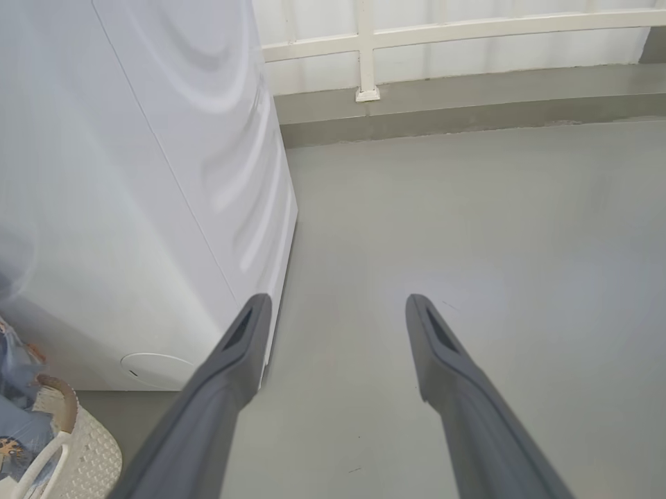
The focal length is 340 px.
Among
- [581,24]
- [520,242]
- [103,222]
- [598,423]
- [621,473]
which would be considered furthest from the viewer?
[581,24]

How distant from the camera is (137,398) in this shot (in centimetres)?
48.8

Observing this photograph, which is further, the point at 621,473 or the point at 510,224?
the point at 510,224

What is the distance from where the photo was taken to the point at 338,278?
2.006ft

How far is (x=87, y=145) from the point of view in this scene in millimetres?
207

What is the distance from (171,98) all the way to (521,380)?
0.506 metres

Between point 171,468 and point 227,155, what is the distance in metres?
0.379

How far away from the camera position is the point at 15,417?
0.308 meters

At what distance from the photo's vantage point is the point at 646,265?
0.533 m

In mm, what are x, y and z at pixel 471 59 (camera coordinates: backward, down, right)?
(-990, -562, 410)

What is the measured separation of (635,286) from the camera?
20.04 inches

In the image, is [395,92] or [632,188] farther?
[395,92]

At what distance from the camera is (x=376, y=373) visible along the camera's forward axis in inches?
18.63

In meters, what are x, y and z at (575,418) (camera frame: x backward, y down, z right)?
(-0.394, 0.200, 0.287)

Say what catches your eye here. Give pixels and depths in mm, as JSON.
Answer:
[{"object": "washing machine", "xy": [112, 172], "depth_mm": 220}]

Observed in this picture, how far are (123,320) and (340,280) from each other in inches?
13.81

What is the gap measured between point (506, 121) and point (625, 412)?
29.74 inches

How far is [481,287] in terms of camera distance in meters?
0.551
